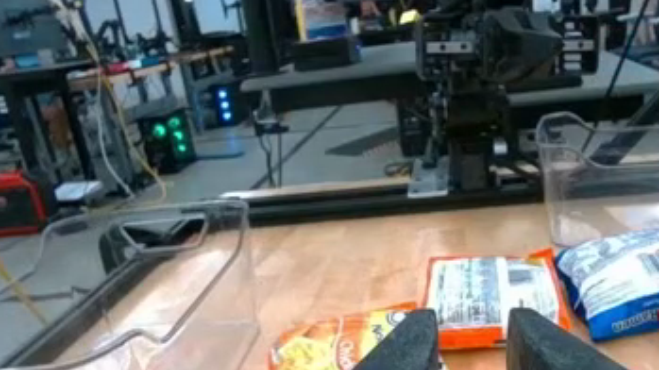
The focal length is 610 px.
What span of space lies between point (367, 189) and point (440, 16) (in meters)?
0.306

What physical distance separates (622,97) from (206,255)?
74.9 centimetres

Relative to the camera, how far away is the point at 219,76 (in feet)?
21.088

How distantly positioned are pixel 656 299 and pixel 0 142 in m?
5.730

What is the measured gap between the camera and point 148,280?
68.2 cm

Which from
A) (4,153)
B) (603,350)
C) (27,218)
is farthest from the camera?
(4,153)

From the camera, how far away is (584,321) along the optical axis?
0.432 meters

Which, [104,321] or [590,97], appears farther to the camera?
[590,97]

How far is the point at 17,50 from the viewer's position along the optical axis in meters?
4.170

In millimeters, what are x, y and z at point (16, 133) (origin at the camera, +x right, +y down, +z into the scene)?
(-1964, -315, 4244)

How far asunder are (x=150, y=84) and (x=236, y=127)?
926mm

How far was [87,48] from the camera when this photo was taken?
4577 millimetres

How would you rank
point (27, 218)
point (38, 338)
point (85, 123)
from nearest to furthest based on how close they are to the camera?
point (38, 338)
point (27, 218)
point (85, 123)

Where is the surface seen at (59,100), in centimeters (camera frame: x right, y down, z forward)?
(-185.4, -57.1, 463.9)

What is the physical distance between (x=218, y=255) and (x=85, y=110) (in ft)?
14.367

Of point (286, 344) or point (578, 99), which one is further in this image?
point (578, 99)

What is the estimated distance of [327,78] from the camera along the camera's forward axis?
113.6cm

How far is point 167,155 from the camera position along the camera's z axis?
5.193m

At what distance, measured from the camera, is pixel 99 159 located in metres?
4.687

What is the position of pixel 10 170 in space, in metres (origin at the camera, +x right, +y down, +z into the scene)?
(-2.046, -0.077, 4.323)

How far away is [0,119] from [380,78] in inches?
195.89

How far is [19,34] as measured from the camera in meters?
4.206

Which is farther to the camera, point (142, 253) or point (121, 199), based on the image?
point (121, 199)
